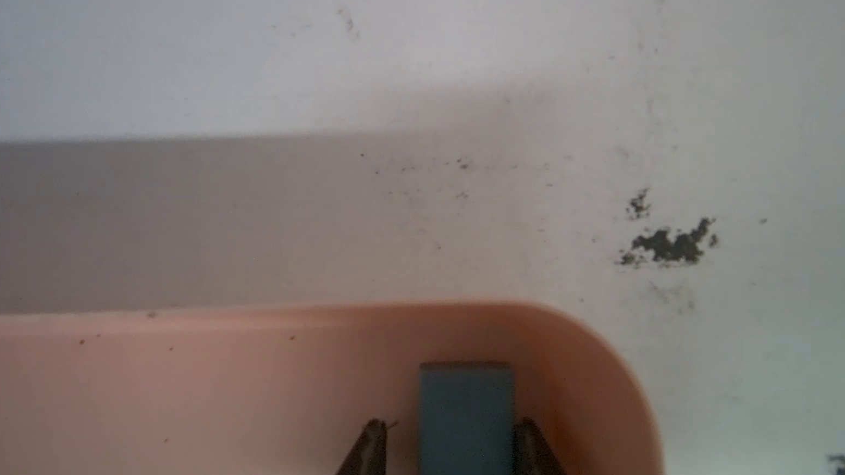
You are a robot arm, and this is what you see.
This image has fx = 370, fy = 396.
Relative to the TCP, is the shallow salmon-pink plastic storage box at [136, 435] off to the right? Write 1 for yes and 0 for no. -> 0
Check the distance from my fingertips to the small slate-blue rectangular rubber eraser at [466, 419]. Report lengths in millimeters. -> 8 millimeters.
